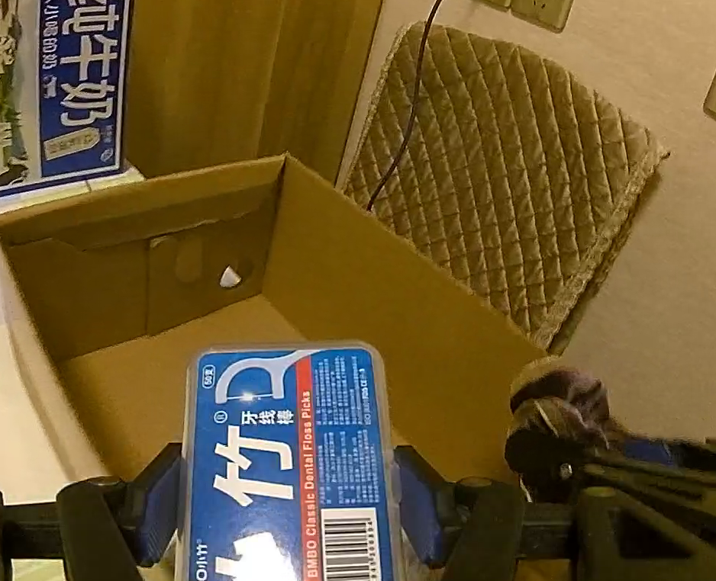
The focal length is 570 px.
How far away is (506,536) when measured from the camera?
8.1 cm

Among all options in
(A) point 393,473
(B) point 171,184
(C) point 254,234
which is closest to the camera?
(A) point 393,473

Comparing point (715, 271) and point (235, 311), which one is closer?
point (235, 311)

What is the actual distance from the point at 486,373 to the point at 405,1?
2.335ft

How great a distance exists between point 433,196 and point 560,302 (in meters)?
0.239

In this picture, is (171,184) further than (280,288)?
No

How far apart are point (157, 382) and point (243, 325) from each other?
9.1 centimetres

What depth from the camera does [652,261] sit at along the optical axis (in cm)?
68.7

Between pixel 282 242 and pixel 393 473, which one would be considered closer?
pixel 393 473

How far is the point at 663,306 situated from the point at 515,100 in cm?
33.5

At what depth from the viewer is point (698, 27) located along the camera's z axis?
1.794 feet

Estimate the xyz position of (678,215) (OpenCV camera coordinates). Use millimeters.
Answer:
(413, -99, 645)

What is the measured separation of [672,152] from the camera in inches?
24.65

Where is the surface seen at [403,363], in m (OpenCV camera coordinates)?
(0.030, 0.047, 0.371)

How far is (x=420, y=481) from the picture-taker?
0.116m

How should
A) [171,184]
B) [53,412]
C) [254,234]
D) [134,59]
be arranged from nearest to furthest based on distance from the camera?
[53,412]
[171,184]
[254,234]
[134,59]

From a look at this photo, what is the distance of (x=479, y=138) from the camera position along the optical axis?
2.450ft

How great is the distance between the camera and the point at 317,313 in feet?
1.401

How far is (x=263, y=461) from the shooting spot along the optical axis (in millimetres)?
130

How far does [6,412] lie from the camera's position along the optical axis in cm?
31.6

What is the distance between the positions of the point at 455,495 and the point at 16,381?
0.343m

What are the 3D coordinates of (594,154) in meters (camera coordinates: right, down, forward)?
(0.288, -0.165, 0.636)

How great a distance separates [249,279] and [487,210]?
16.42 inches
